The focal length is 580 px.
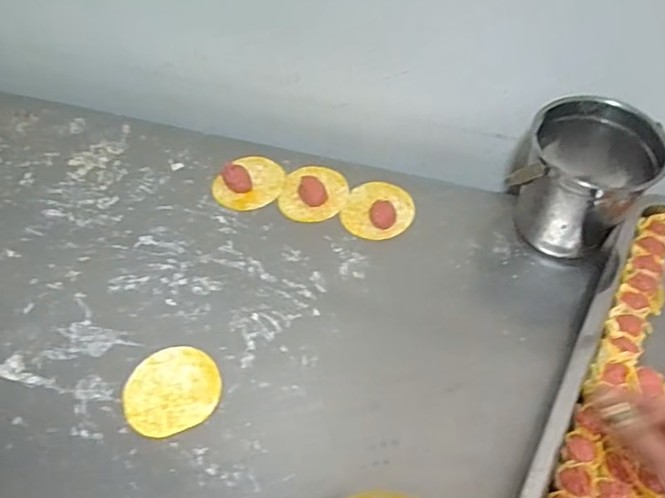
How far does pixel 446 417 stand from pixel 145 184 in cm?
44.6

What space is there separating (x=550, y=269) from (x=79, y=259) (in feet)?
1.723

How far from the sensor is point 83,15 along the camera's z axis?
83.4 cm

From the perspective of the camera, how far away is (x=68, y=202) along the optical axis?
2.273 ft

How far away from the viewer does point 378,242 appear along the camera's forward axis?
664 millimetres

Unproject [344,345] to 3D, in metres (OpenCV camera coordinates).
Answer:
(0.012, 0.098, 0.586)

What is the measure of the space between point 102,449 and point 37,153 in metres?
0.406

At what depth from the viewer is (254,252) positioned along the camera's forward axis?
25.67 inches

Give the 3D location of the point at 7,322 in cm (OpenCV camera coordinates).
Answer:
(-33.3, 7.5, 59.3)

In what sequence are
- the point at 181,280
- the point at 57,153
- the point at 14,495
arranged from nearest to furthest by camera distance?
1. the point at 14,495
2. the point at 181,280
3. the point at 57,153

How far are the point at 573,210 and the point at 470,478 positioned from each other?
0.288m

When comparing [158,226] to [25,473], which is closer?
[25,473]

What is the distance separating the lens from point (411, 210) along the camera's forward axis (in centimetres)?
69.2

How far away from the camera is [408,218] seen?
684mm

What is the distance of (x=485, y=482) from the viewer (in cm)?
51.2

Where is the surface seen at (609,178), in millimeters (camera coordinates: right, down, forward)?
(315, -80, 660)

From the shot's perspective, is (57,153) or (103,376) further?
(57,153)

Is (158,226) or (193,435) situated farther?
(158,226)

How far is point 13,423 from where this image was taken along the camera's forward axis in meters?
0.535

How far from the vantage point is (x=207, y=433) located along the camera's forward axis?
1.744 ft

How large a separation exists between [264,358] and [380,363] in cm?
11.5

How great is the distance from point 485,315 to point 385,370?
122mm

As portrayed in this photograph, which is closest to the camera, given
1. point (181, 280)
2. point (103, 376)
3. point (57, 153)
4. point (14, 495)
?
point (14, 495)
